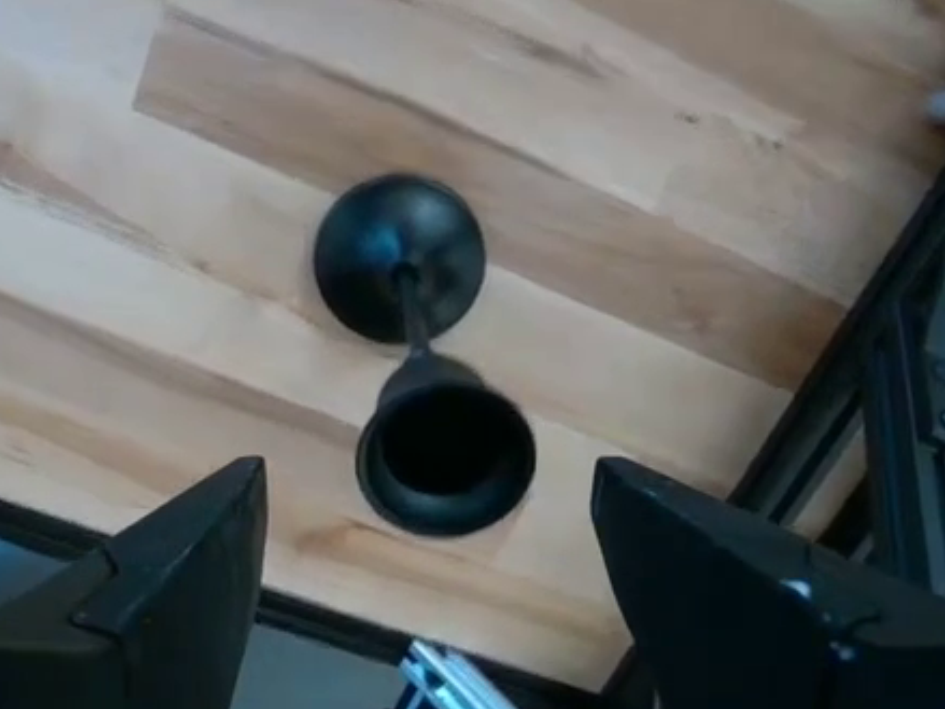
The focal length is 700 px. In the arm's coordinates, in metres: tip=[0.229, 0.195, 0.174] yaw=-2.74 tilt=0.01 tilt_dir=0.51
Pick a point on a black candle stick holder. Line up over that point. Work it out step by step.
Black candle stick holder: pixel (446, 447)
Spot straight below the gripper: (434, 415)
Offset right in the picture ~ 0.003 m
Offset up in the picture ~ -0.007 m
Picture right, in the arm's axes = (cos(yaw), sin(yaw)) = (cos(-2.74), sin(-2.74)) = (-0.920, -0.391)
Picture up, in the arm's axes = (-sin(yaw), cos(yaw)) = (0.391, -0.920)
Move = offset right * picture right + offset up * picture up = 0.003 * (-0.920, -0.391) + (-0.007) * (0.391, -0.920) = (-0.005, 0.005) m
Target = tip + move = (0.229, 0.195) + (-0.005, 0.005) = (0.224, 0.200) m
Length of the move = sqrt((-0.005)**2 + 0.005**2) = 0.007 m
Lined up already (within 0.02 m)? 0.007 < 0.02, so yes
